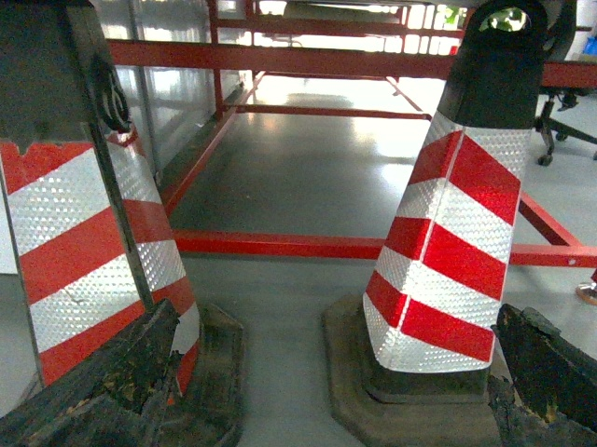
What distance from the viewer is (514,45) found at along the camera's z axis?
0.447 metres

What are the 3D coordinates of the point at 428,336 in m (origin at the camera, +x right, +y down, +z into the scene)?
(0.196, 0.168, 0.608)

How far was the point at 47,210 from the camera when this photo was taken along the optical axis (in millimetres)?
421

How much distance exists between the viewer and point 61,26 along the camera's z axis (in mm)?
345

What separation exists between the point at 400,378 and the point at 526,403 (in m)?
0.607

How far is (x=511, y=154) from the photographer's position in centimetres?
49.3

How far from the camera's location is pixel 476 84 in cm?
46.1

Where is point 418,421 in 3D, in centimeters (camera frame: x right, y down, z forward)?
(18.8, 31.9, 63.3)

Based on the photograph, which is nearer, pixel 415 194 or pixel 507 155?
pixel 507 155

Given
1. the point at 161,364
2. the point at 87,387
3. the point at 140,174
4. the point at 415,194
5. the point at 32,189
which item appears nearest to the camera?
the point at 87,387

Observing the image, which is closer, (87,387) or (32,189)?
(87,387)

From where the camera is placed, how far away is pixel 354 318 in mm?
831

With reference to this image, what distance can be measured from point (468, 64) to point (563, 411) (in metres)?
0.488

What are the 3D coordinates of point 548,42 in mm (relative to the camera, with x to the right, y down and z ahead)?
(290, -230, 450)

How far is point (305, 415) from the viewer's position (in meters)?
0.661

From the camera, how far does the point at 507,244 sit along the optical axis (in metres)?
0.548

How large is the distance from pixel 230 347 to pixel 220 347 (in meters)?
0.019

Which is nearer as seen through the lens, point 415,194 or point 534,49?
point 534,49

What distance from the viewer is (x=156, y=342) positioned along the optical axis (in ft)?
0.299

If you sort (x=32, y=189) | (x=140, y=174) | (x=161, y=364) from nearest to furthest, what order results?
1. (x=161, y=364)
2. (x=32, y=189)
3. (x=140, y=174)

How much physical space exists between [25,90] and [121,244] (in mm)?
180

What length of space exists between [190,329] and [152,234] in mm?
210

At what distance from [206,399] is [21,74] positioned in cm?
51.2
